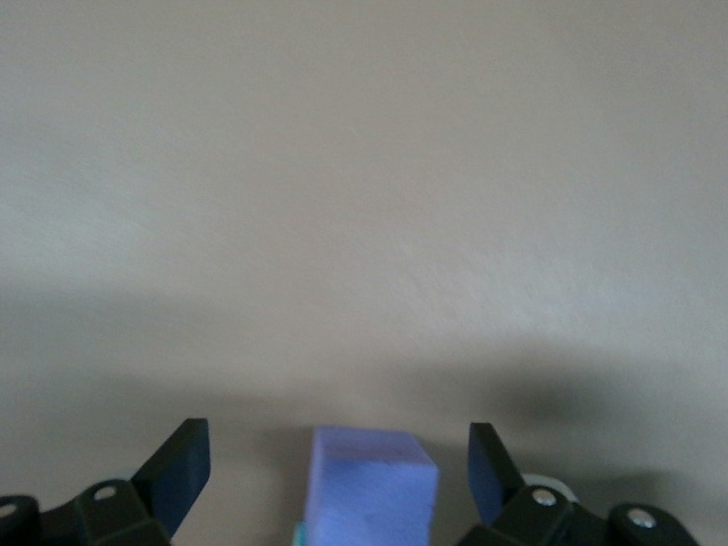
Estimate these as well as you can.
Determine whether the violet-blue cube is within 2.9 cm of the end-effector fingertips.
No
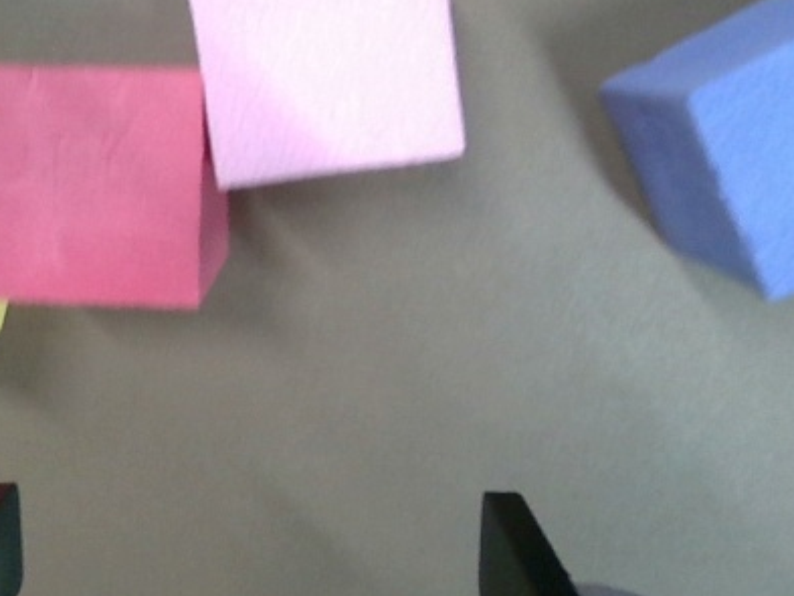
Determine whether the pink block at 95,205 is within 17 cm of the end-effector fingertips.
Yes
